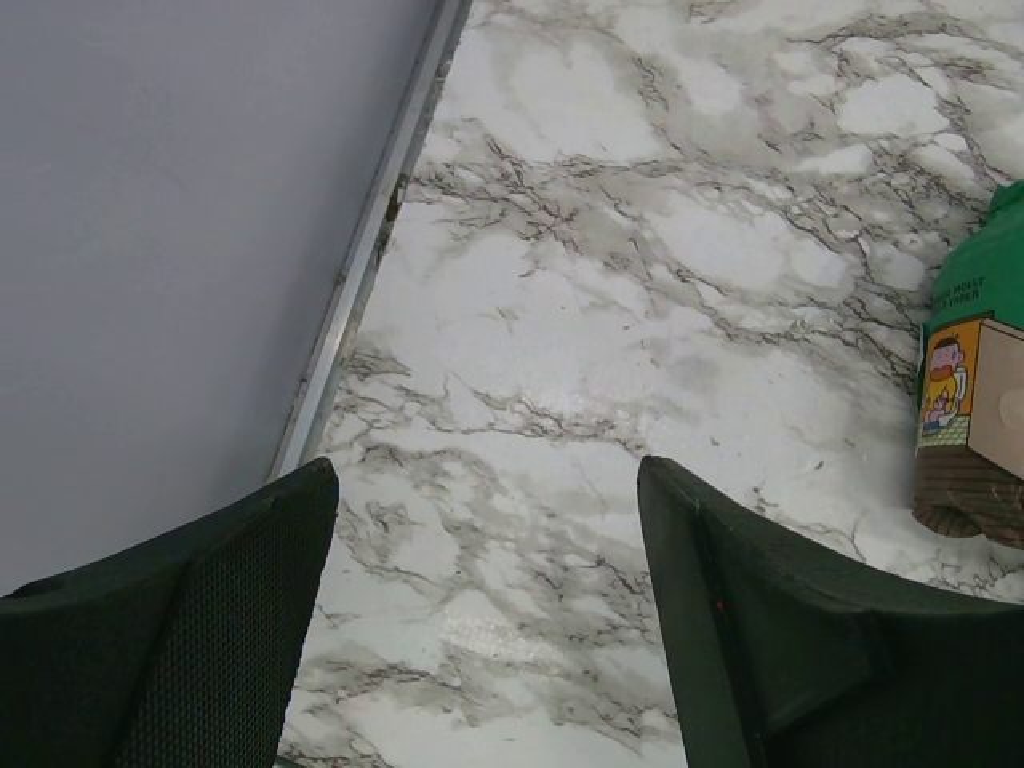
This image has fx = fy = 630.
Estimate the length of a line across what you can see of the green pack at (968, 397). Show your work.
Physical span ~ 13.7 cm
Edge pixels: (968, 239), (968, 535)
Span in pixels = 535 - 239 = 296 px
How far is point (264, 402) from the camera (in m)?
0.380
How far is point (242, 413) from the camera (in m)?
0.358
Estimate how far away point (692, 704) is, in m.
0.109
